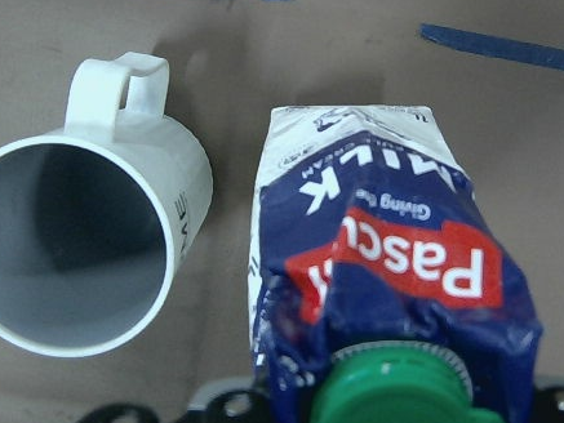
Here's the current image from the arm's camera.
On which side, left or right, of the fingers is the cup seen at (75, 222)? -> Left, as far as I can tell.
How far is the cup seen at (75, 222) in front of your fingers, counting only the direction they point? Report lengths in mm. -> 138 millimeters along the approach axis.
